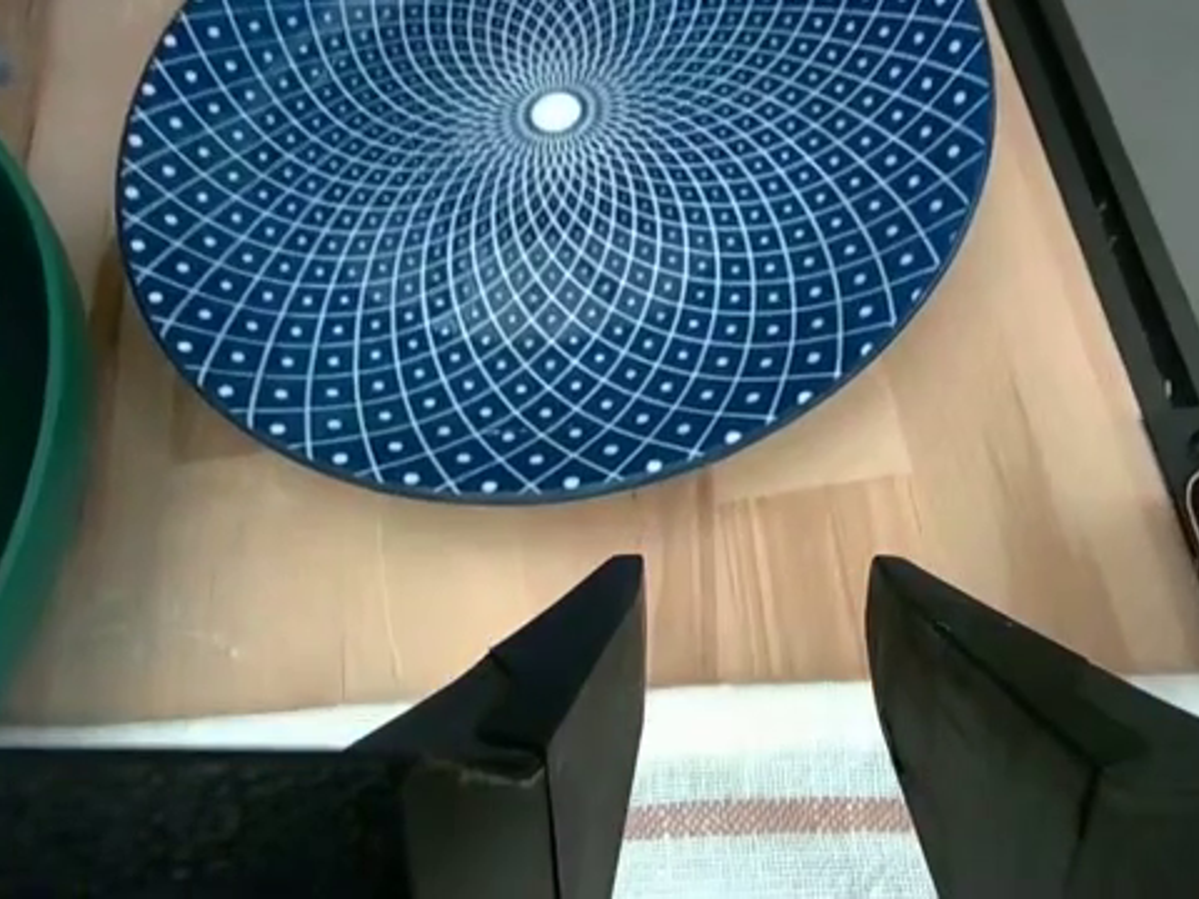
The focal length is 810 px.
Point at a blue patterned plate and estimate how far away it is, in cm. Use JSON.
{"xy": [538, 233], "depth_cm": 19.6}
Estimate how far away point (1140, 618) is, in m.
0.17
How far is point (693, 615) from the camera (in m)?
0.17
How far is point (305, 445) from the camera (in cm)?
17.2
